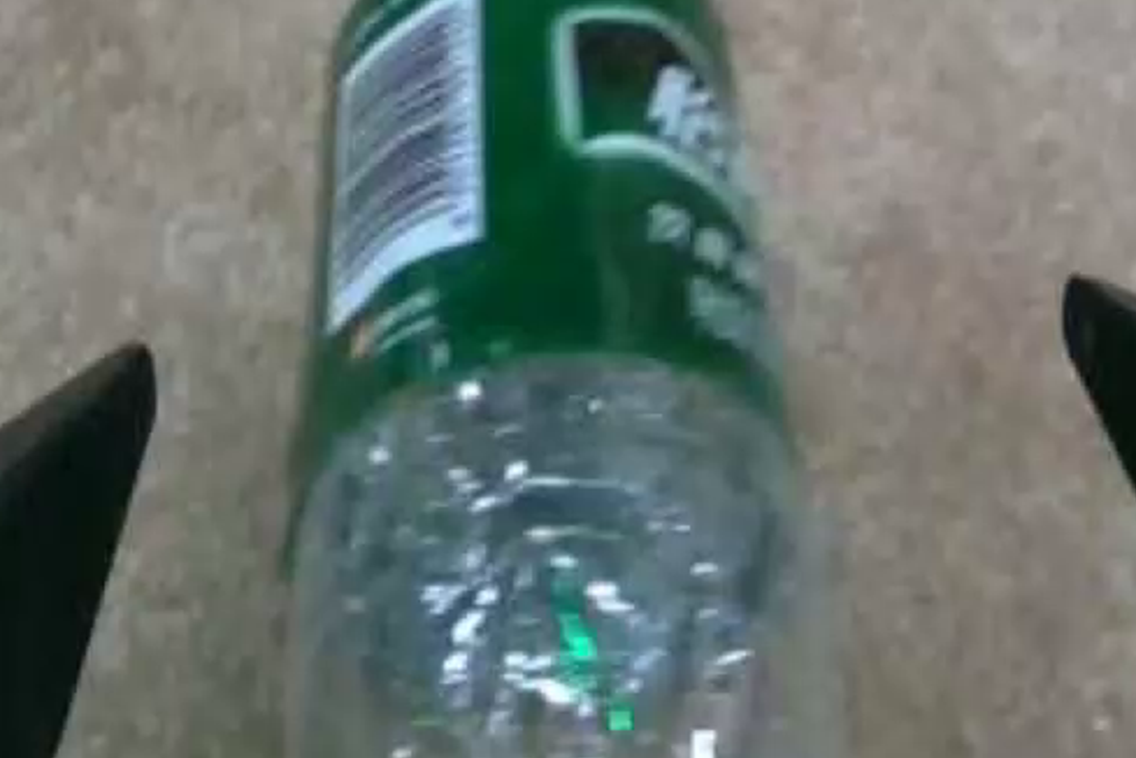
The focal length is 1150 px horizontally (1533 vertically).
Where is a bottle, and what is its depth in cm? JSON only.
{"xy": [565, 689], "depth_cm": 11.4}
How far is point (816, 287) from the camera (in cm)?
19.9
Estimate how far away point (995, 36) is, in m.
0.23
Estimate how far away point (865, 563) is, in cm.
17.7
